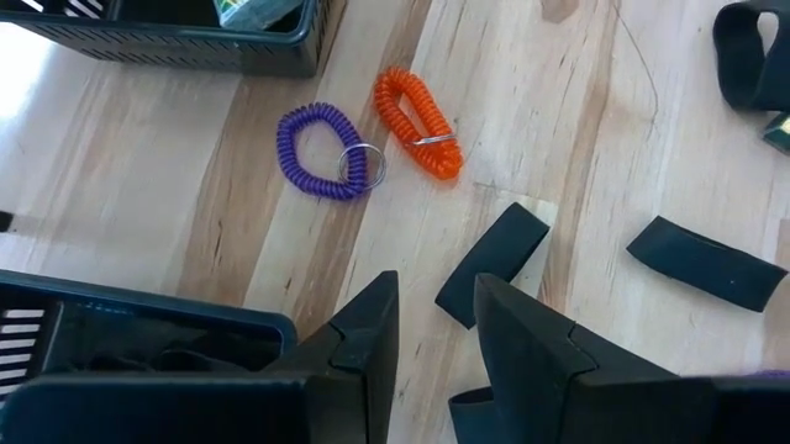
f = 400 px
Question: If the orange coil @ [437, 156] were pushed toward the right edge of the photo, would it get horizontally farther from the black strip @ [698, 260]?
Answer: No

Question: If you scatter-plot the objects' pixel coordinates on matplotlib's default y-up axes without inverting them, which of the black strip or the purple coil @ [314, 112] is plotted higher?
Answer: The black strip

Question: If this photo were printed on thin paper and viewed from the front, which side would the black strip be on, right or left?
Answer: Right

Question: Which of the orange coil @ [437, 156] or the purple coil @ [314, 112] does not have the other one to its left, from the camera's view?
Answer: The purple coil

